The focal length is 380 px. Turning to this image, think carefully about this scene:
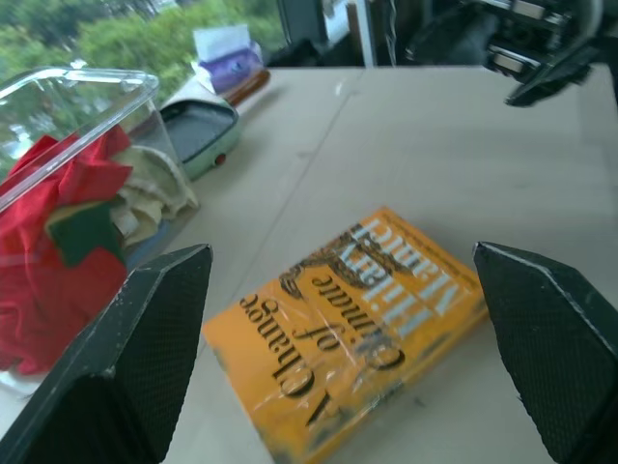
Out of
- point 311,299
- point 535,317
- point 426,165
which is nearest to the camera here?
point 535,317

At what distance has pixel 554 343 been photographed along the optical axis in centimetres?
6.9

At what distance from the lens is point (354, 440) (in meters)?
0.256

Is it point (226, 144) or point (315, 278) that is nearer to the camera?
point (315, 278)

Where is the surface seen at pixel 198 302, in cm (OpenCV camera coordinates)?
(-2.6, 1.6, 8.9)

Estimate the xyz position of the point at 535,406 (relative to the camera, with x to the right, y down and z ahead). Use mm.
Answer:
(45, 34, 75)

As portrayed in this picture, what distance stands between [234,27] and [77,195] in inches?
17.41

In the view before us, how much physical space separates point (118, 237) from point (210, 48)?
1.298 feet

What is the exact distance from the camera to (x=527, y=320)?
0.078 m

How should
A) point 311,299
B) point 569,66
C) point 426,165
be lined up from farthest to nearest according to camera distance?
point 426,165
point 311,299
point 569,66

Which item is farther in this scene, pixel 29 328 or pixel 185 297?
pixel 29 328

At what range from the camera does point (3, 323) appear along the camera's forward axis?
292mm

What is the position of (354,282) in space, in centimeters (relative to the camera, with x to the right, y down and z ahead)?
(3.7, 4.1, 31.5)

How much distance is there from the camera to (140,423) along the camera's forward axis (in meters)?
0.062

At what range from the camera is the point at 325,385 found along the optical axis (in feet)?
0.860

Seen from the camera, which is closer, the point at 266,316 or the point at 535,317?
the point at 535,317

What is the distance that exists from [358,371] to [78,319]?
0.839ft

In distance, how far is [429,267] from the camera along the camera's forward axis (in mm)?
312

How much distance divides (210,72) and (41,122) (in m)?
0.276

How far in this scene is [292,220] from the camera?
16.13 inches

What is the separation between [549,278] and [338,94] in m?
0.547

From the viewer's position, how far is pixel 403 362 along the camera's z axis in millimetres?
265

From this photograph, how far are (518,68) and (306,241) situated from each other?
22.9 centimetres
